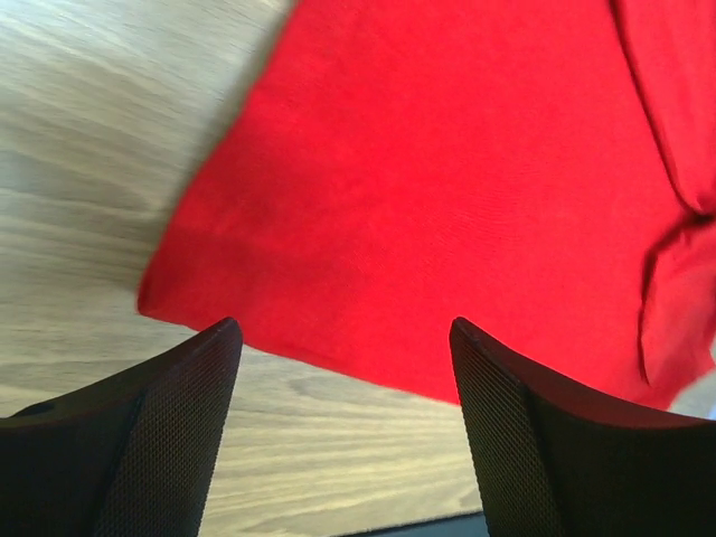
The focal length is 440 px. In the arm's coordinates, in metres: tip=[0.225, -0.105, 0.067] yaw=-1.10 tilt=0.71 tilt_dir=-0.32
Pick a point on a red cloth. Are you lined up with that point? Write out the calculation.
Red cloth: pixel (431, 162)
Spot straight below the gripper: (282, 276)
Gap right in the image ≈ 0.079 m
Gap up in the image ≈ 0.042 m
Image right, in the arm's axes = (cos(yaw), sin(yaw)) = (cos(-1.10), sin(-1.10)) = (0.454, -0.891)
Image up, in the arm's axes = (-sin(yaw), cos(yaw)) = (0.891, 0.454)
Move = gap right × image right + gap up × image up = 0.079 × (0.454, -0.891) + 0.042 × (0.891, 0.454) = (0.073, -0.051) m
Target = tip + move = (0.225, -0.105) + (0.073, -0.051) = (0.298, -0.156) m
Length of the move = √(0.073² + (-0.051)²) = 0.089 m
Lined up (within 0.02 m)? 0.089 ≥ 0.02, so no
